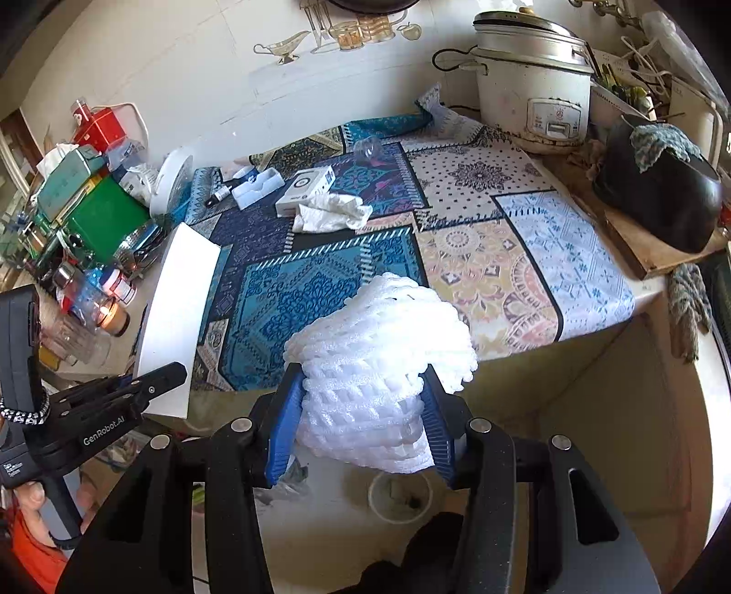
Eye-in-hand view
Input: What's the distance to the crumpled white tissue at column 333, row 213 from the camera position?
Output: 401 mm.
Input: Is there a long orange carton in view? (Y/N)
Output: N.
